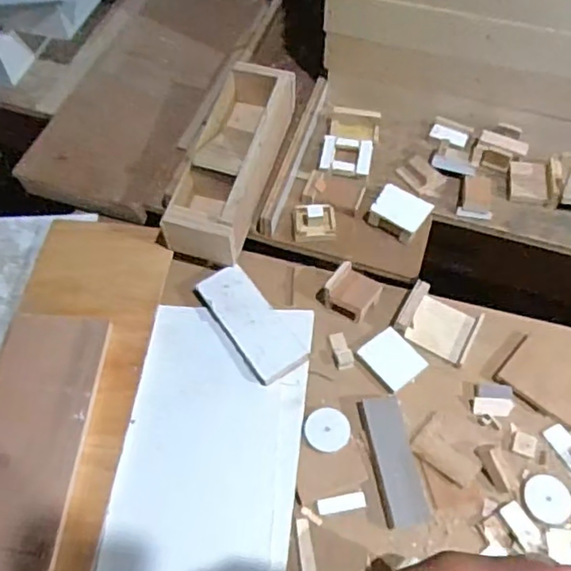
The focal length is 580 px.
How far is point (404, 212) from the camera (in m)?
0.869
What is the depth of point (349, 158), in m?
0.936
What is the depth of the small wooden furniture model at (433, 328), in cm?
80.7
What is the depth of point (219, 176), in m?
0.835
